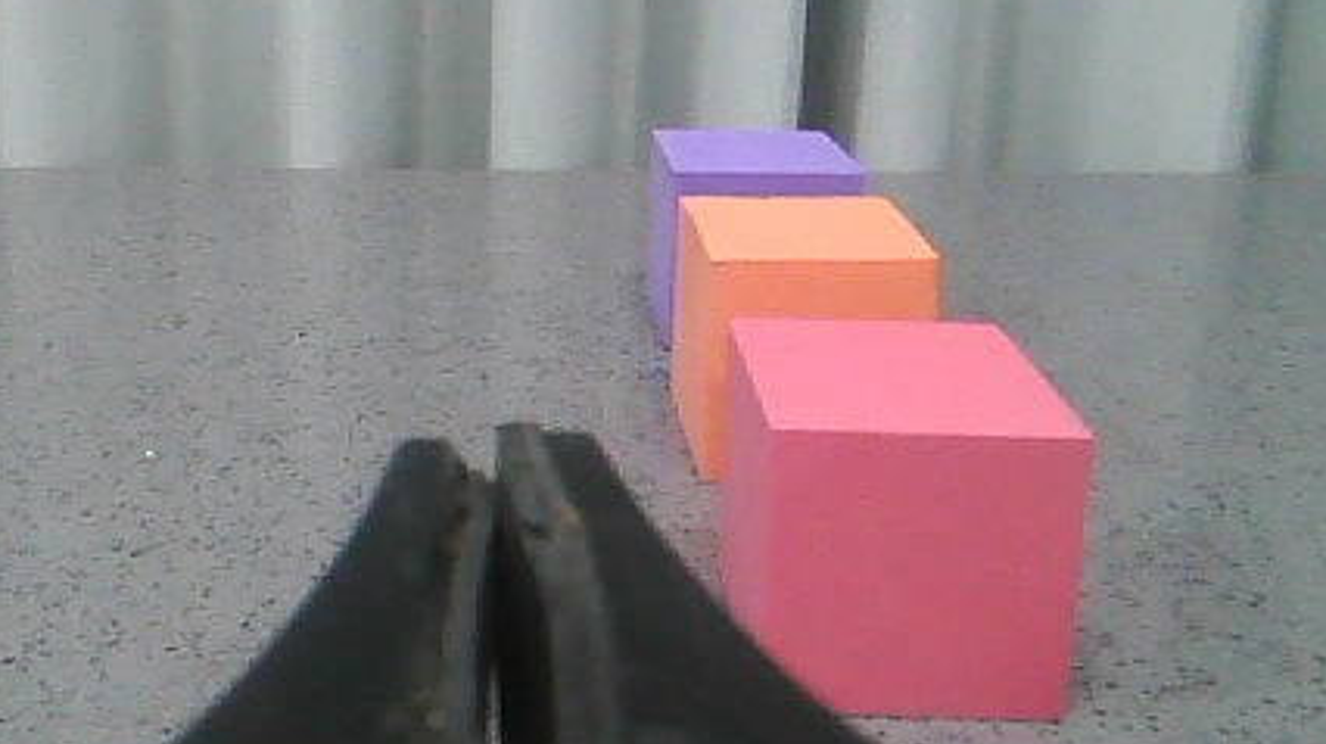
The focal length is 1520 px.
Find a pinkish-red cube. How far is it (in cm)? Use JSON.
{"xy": [910, 468], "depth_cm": 28.6}
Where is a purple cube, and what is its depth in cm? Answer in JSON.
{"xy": [695, 163], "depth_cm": 49.0}
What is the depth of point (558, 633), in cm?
9.0
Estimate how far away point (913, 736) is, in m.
0.295
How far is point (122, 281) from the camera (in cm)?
55.3
